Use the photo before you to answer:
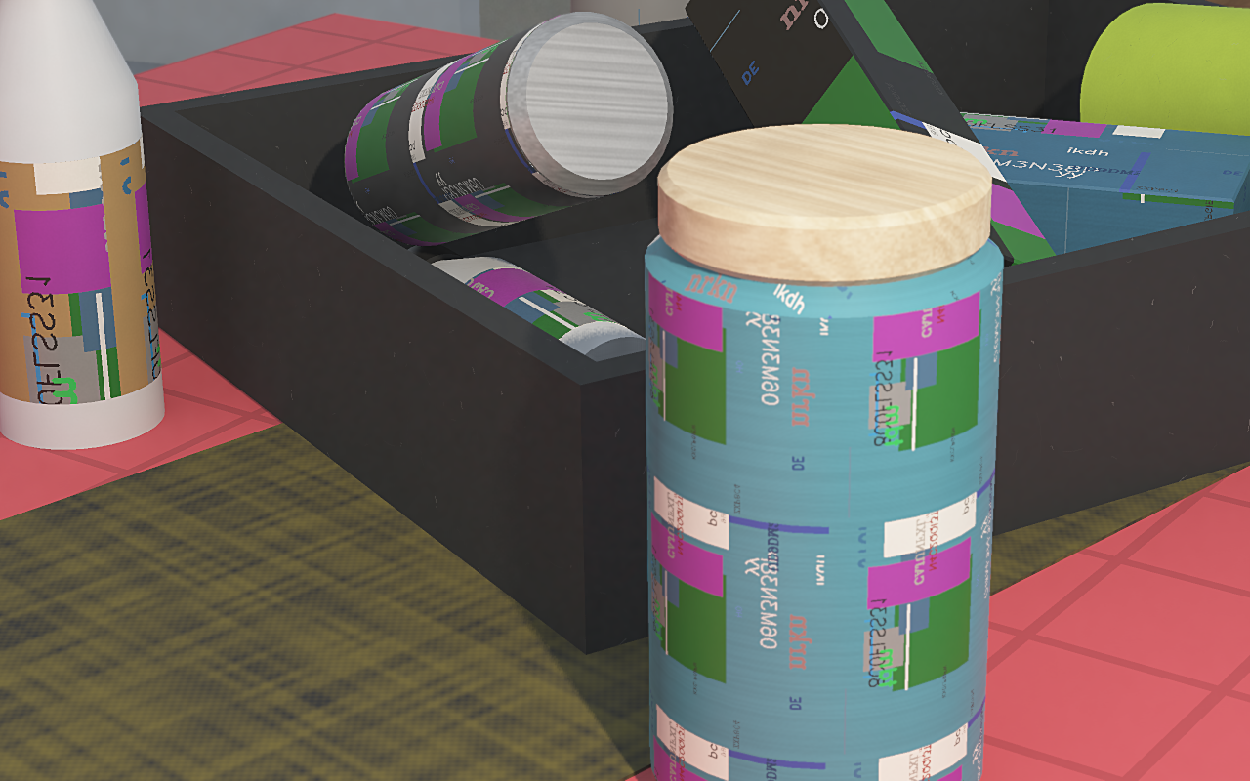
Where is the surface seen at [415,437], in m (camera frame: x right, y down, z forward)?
(-0.059, 0.013, 0.756)

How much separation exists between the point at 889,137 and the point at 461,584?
0.663 ft

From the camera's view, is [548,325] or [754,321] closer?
[754,321]

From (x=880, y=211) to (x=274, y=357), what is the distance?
33.1cm

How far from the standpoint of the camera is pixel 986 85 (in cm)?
108.1

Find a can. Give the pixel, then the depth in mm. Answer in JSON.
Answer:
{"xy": [512, 132], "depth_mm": 755}

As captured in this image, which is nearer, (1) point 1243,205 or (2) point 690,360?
(2) point 690,360

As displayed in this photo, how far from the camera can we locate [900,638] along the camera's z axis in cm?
57.8

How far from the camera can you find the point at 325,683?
2.228ft

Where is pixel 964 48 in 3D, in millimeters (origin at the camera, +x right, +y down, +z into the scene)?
(135, -136, 1069)

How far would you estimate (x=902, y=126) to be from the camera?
78.4 centimetres

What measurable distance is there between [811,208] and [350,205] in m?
0.419

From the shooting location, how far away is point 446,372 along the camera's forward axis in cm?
72.9

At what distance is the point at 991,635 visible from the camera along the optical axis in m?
0.701

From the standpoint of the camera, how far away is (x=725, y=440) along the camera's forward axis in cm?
56.5

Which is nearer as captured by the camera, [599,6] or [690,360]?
[690,360]

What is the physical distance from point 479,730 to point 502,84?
0.198 m

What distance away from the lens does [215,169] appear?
0.846 m
